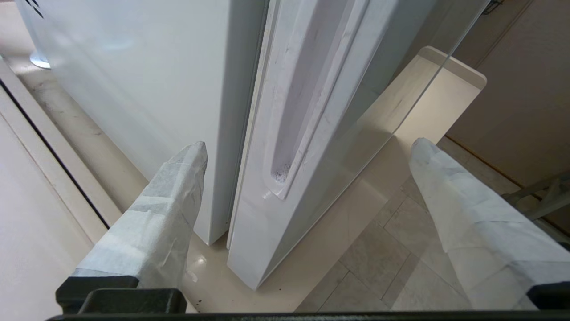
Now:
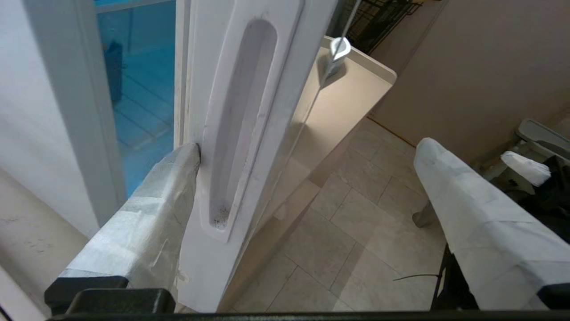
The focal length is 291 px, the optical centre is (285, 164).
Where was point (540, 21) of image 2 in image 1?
out of view
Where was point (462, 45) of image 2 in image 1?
[546, 51]
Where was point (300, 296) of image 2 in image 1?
[351, 301]
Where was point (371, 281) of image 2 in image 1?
[425, 296]
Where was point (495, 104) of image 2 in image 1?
out of view
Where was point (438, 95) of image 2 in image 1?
[511, 105]
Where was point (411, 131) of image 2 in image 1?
[474, 142]
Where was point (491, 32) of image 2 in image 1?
out of view
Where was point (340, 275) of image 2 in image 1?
[393, 285]
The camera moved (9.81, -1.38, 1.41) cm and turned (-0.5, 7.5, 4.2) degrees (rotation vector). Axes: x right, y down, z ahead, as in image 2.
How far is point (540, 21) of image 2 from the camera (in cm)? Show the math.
Match in image 1: out of view, so can't triangulate
Estimated depth ≈ 141.7 cm
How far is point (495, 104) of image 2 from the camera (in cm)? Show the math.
Match in image 1: out of view, so can't triangulate
Estimated depth ≈ 172.7 cm
